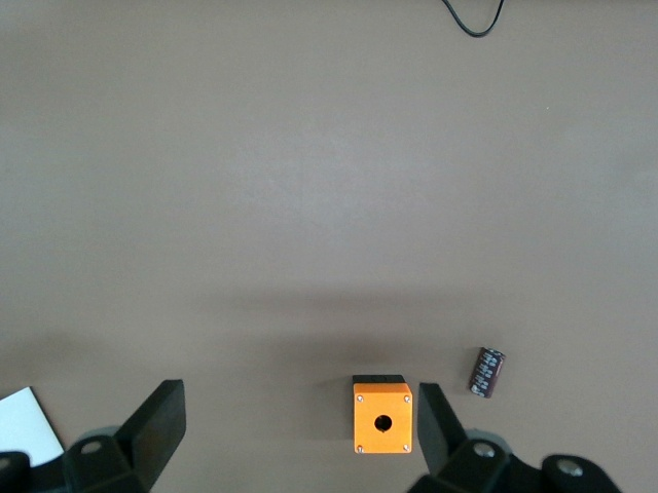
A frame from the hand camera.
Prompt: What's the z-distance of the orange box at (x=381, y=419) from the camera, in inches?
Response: 20.0

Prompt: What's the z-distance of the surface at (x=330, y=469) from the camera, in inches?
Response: 22.2

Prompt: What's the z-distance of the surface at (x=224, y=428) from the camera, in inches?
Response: 22.0

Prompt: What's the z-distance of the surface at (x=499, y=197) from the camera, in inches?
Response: 21.2

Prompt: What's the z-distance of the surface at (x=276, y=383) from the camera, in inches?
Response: 21.8

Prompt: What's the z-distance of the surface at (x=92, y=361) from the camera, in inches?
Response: 21.7

